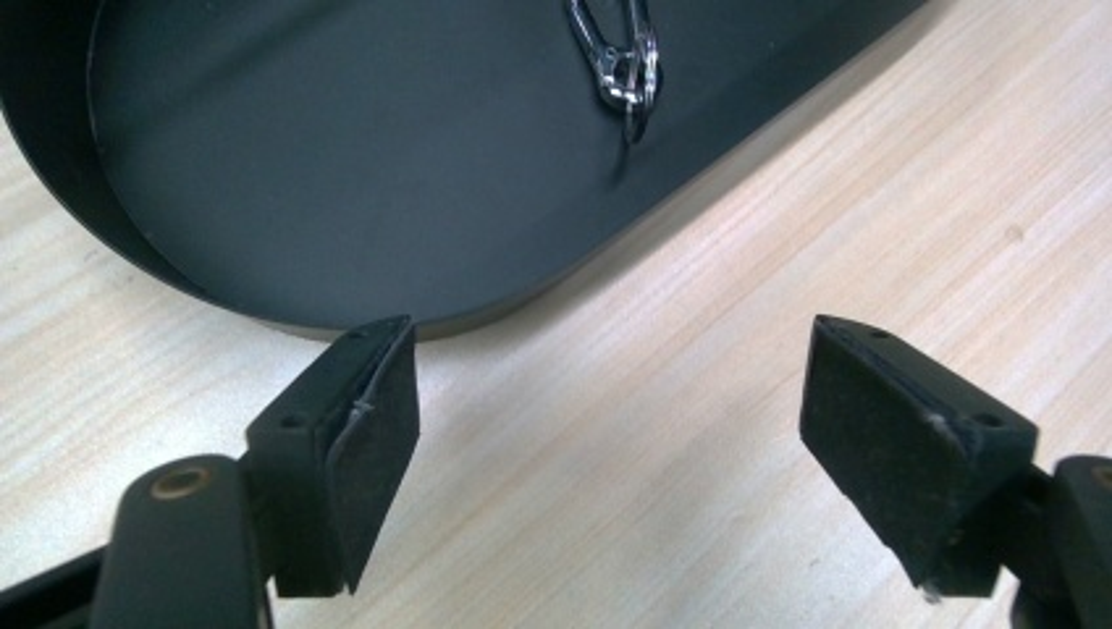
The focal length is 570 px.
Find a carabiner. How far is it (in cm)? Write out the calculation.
Location: (617, 53)
Opposite edges: (594, 75), (657, 48)
Apparent size = sqrt((657 - 594)^2 + (75 - 48)^2) = 69 px
Actual size ≈ 2.1 cm
Distance from the camera = focal length * actual size / apparent size = 570 * 2.1 / 69 = 17.3 cm
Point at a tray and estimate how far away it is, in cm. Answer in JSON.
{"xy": [326, 145], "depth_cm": 15.3}
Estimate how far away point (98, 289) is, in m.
0.14
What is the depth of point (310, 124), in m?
0.15
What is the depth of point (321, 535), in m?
0.07
